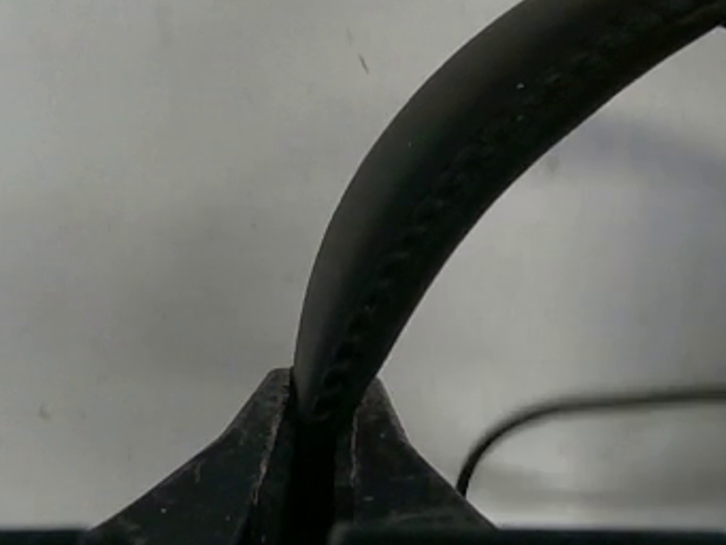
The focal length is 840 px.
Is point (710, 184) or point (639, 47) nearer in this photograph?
point (639, 47)

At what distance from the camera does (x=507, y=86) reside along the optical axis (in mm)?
91

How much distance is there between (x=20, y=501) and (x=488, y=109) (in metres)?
0.223

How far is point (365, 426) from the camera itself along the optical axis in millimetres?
113

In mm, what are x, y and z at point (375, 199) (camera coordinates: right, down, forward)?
(2, -9, 101)

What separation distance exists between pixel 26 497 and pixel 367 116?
0.157 meters

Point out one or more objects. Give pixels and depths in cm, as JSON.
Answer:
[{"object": "curved headband", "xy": [482, 79], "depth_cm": 9.5}]

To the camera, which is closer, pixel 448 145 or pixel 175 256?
pixel 448 145

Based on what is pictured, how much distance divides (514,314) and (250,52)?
109 mm

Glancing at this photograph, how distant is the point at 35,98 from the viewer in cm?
25.1

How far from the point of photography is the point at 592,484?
0.247m

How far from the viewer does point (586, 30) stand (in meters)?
0.089

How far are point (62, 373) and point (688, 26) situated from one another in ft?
0.710

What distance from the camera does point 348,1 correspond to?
9.63 inches

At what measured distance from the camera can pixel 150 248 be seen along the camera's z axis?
0.251m

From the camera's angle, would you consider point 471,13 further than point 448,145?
Yes

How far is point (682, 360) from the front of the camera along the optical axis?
24.4 cm

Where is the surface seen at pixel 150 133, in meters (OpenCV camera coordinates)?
(-0.063, -0.041, 0.249)
